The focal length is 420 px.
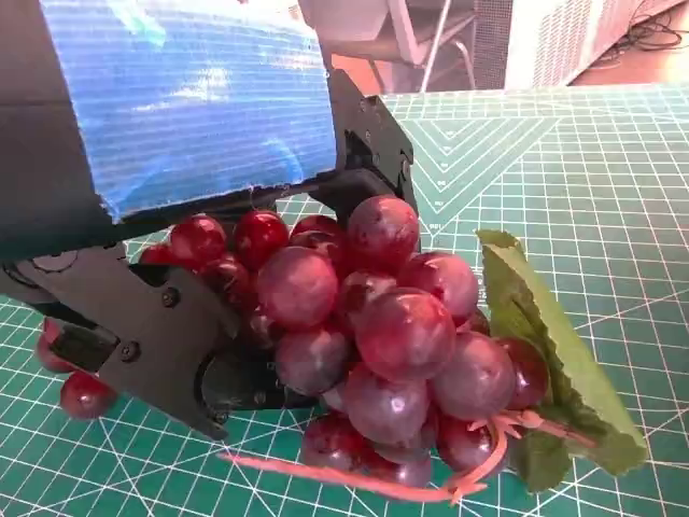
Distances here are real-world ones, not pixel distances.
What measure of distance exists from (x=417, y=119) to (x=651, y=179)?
0.14 m

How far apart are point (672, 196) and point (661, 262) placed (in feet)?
0.15

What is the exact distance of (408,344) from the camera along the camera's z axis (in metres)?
0.08

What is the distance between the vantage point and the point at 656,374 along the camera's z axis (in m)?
0.13

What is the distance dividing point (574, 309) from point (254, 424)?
0.382 feet

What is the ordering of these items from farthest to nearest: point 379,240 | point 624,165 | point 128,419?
point 624,165
point 128,419
point 379,240

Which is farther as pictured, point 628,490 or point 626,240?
point 626,240

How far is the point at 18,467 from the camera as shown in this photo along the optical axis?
0.450ft

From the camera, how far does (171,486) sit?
0.12m

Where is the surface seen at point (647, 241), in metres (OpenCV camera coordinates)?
(0.121, -0.008, 0.166)

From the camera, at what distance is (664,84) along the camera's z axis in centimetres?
25.3

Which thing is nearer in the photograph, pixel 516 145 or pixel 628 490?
pixel 628 490

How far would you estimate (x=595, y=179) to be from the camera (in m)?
0.20

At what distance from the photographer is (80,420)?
14.6 centimetres

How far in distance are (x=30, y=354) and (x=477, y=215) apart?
0.20m

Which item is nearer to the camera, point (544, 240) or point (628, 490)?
point (628, 490)

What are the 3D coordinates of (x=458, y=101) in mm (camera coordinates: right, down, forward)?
(78, -108, 285)

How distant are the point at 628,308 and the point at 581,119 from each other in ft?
0.47

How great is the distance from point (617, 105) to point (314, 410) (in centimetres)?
24.6

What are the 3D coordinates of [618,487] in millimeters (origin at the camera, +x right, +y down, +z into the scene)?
(70, 58, 107)

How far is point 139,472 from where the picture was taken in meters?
0.13

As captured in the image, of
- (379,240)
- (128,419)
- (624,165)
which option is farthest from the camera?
(624,165)

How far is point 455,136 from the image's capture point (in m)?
0.25
